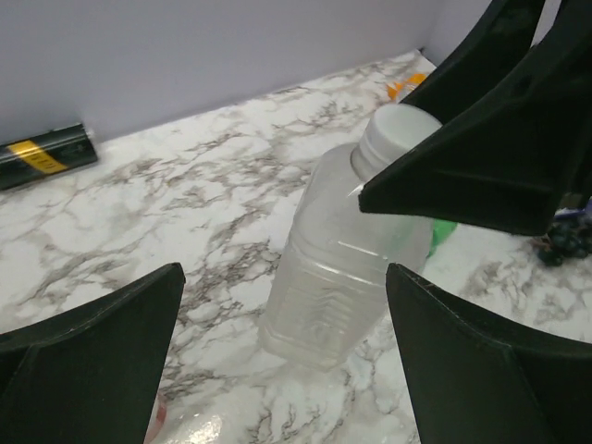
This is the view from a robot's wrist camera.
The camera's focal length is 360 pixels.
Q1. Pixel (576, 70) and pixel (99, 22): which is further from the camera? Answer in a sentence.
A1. That would be pixel (99, 22).

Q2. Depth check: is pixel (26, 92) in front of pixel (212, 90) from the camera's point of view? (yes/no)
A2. Yes.

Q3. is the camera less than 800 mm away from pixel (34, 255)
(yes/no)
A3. Yes.

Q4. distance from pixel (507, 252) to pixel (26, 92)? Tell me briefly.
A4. Roughly 732 mm in a straight line.

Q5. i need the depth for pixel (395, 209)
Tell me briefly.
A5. 172 mm from the camera.

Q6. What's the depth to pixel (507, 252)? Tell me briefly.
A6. Depth: 575 mm.

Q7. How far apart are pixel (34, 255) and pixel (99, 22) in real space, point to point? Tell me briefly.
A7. ~310 mm

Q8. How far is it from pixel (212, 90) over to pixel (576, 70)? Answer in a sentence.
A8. It comes to 605 mm.

